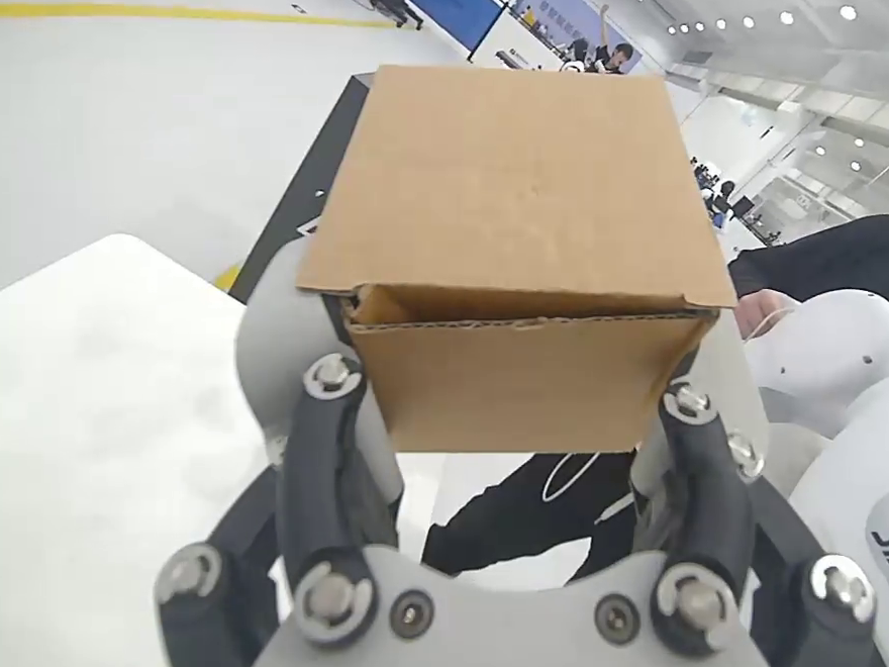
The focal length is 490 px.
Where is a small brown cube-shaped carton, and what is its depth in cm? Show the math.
Position in the image: (516, 245)
Edge pixels: (304, 258), (722, 258)
Span in pixels = 722 - 304 = 418 px
Real span ≈ 8.4 cm
Distance = focal length · real span / span in pixels = 490 · 8.4 / 418 = 9.8 cm
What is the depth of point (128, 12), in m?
2.28
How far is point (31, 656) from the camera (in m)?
0.34
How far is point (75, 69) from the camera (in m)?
1.76
